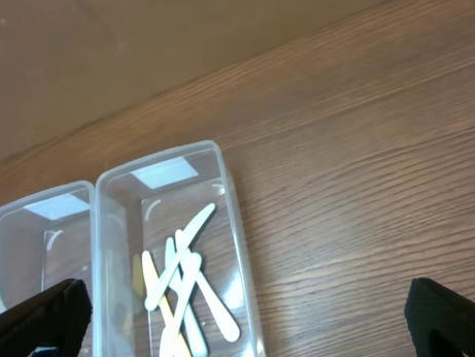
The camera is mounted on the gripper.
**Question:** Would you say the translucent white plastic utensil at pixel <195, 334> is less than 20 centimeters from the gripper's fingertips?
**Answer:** no

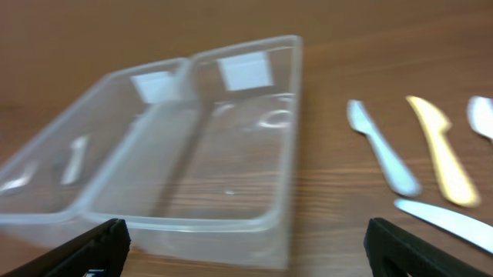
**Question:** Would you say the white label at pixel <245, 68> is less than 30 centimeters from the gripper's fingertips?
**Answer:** no

